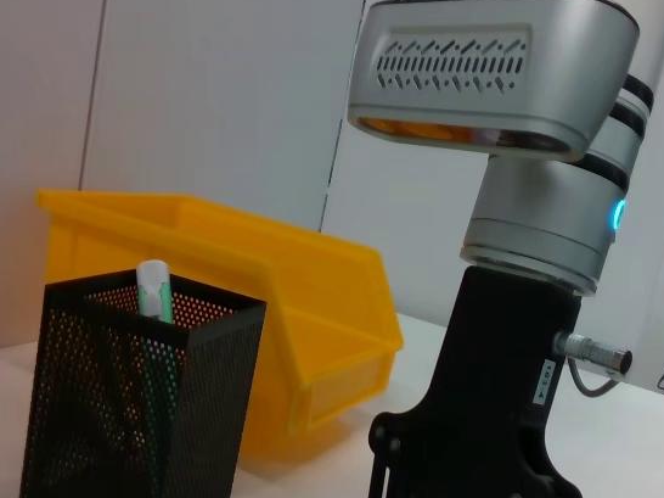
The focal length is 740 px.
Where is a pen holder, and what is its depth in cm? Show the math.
Position in the image: (141, 398)
Endpoints: (33, 398), (241, 432)
Apparent span = sqrt((241 - 33)**2 + (432 - 398)**2) = 211 px
Real span ~ 9.3 cm
Depth = focal length * real span / apparent span = 740 * 9.3 / 211 = 32.6 cm
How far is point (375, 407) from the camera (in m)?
0.562
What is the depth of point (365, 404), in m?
0.563
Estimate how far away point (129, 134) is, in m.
0.582
